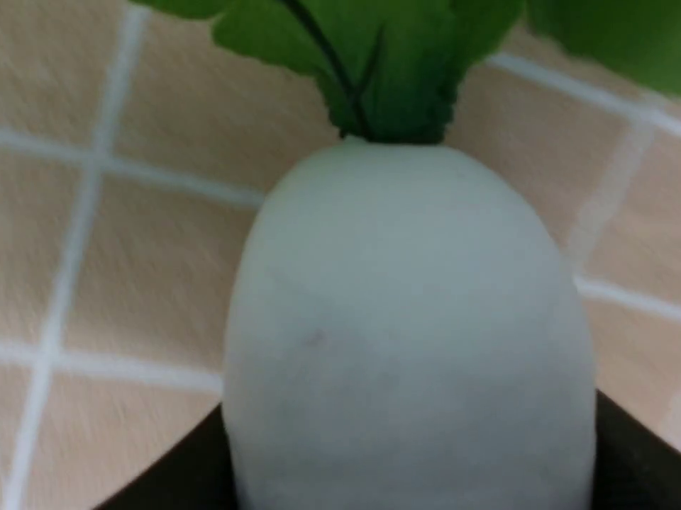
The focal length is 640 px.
Prompt: How far away from the viewer does the spot at (312, 423) sit?
Response: about 8.0 cm

Prompt: In this image, is the spot at (238, 220) over 7 cm away from the camera? Yes or no?
Response: yes

Prompt: What's the camera depth reading for the spot at (387, 167)?
Response: about 8.9 cm

Prompt: The spot at (387, 167) is how far from the spot at (98, 129)?
Response: about 5.2 cm

Prompt: Find the depth of the spot at (182, 426).
Response: about 13.3 cm

Prompt: between the spot at (98, 129) and the spot at (401, 403) which is further from camera
Response: the spot at (98, 129)

Prompt: Quick one: depth of the spot at (495, 80)?
Response: about 12.3 cm

